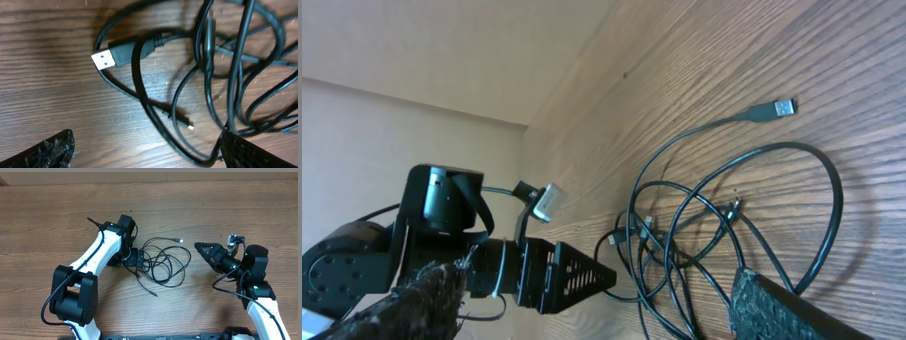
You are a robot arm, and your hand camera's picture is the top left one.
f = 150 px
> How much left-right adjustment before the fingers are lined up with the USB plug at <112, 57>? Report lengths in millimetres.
About 23 millimetres to the left.
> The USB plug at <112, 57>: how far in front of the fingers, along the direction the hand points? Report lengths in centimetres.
Approx. 2.5 centimetres.
